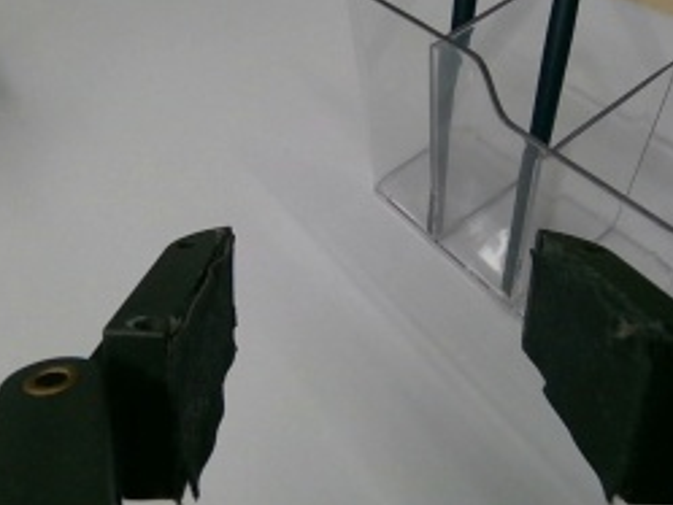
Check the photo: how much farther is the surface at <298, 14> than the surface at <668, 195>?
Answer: About 13.5 cm.
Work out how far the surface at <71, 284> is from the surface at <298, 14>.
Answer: About 21.0 cm.
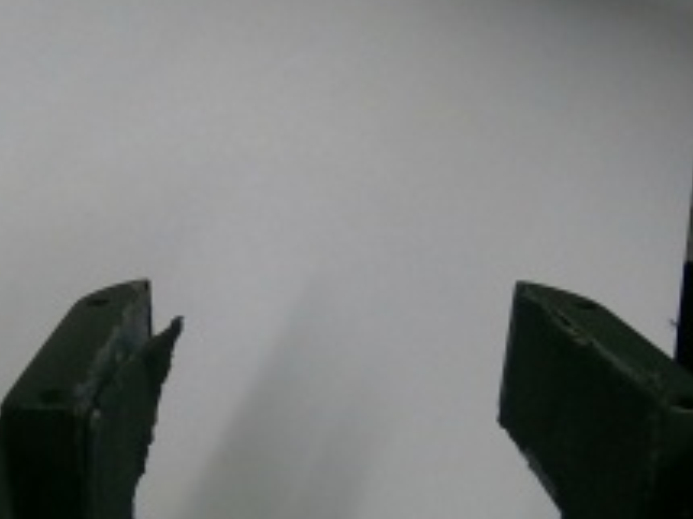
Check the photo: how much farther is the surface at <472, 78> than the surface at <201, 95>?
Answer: About 3.8 cm.
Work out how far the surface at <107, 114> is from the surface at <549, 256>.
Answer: About 15.3 cm.
